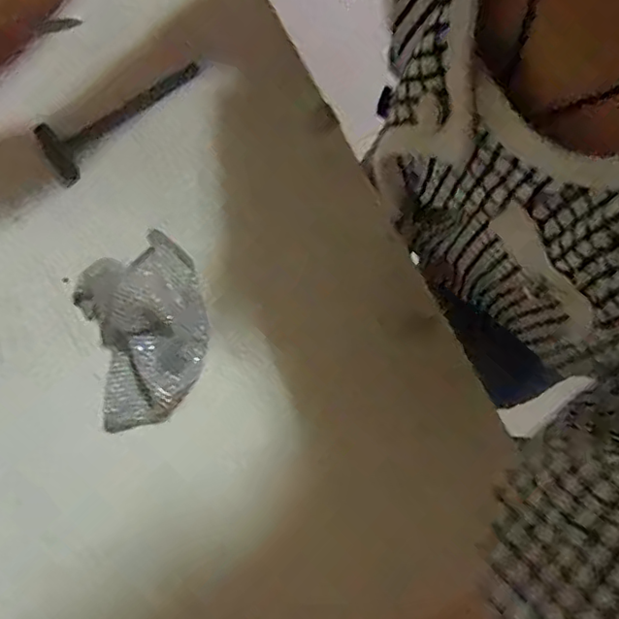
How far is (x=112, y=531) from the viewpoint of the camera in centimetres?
40.9

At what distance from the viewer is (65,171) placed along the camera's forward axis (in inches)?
17.64

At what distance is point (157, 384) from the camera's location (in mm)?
401

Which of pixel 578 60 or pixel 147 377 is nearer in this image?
pixel 578 60

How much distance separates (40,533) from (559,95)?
411mm

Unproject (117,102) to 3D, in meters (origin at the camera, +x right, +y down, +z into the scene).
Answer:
(-0.152, -0.164, 0.460)

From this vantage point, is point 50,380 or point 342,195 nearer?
point 50,380

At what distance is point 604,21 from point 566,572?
195 millimetres

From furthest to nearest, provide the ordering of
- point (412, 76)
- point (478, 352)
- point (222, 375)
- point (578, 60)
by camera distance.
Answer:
point (222, 375)
point (478, 352)
point (412, 76)
point (578, 60)

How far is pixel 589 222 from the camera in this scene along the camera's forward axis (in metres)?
0.219

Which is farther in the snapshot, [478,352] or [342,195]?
[342,195]

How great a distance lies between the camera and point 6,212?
0.449 metres

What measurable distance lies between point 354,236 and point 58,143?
0.240 meters

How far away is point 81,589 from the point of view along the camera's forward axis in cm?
39.6

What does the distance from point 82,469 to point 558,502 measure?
1.069 feet

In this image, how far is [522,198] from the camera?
24.3 cm

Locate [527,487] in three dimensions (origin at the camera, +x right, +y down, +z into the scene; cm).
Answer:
(8.6, 7.0, 23.0)

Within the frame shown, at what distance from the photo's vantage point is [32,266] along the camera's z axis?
438 mm

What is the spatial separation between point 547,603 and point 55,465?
0.333 meters

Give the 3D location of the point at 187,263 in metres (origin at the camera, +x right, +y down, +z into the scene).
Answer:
(-0.091, -0.034, 0.434)

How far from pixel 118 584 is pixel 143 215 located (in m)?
0.265

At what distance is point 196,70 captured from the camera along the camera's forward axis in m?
0.471

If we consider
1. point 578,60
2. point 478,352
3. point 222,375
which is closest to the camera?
point 578,60
